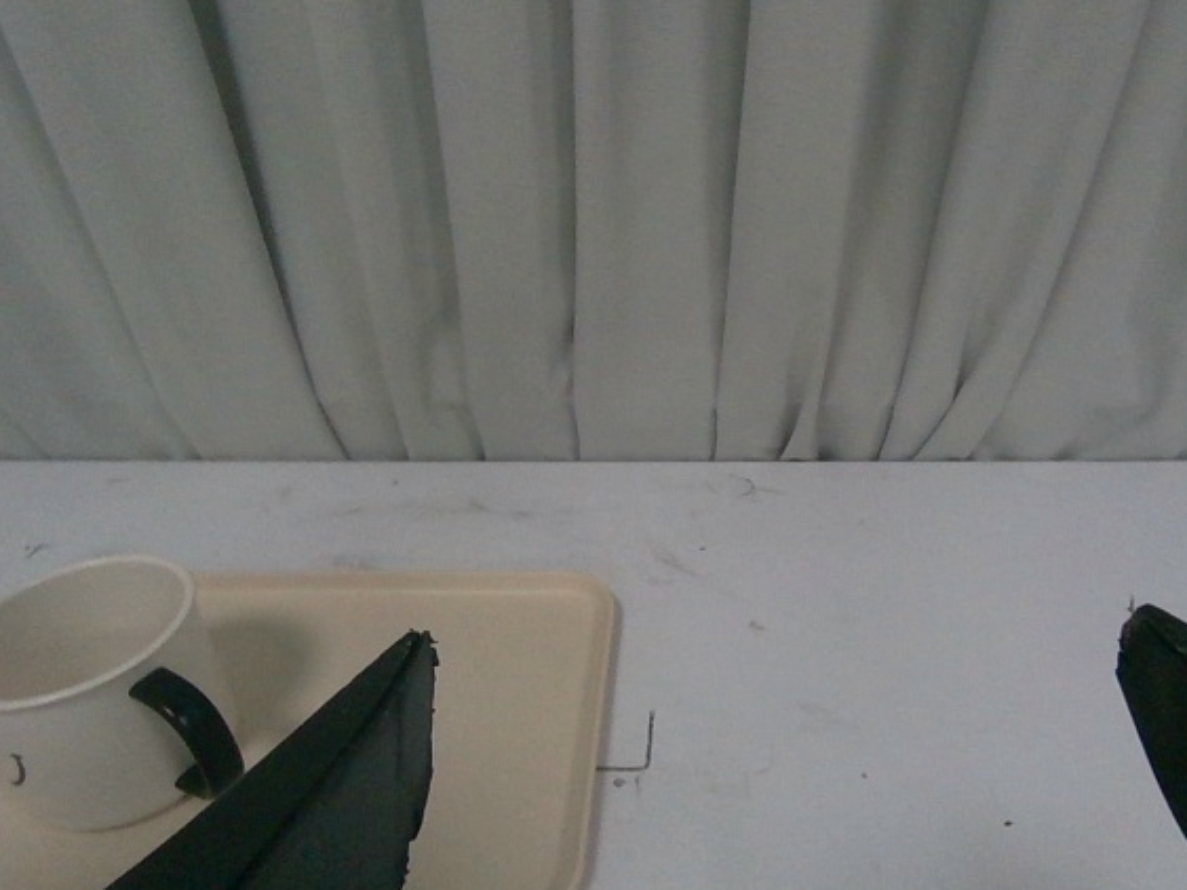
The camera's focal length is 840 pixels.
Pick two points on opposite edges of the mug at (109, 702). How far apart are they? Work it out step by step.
Real size ≈ 12.1 cm
Opposite edges: (87, 561), (128, 823)
Apparent size = √((128 - 87)² + (823 - 561)²) = 265 px
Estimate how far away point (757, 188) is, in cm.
49.2
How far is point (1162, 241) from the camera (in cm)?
51.6
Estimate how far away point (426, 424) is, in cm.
61.2
